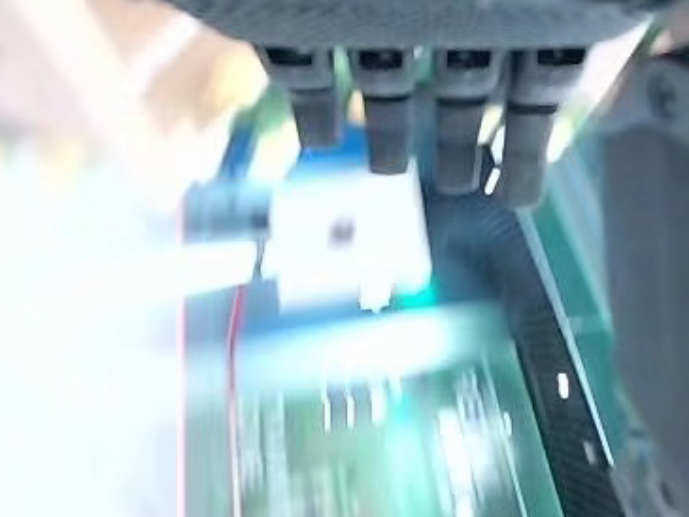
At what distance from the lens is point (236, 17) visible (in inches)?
2.74

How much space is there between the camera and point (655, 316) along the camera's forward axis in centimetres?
7.7

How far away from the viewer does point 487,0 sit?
0.057 meters

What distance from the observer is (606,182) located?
74mm

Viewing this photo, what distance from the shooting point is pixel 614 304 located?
0.285 ft

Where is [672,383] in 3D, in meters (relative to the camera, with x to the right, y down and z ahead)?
(0.048, 0.018, 0.080)

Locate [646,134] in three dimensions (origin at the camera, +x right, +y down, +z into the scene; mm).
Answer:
(35, -14, 62)

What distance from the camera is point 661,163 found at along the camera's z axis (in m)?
0.063

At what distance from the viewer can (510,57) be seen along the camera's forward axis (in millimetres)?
103

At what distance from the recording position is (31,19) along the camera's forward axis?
0.247 m

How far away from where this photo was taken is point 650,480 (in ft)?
0.304
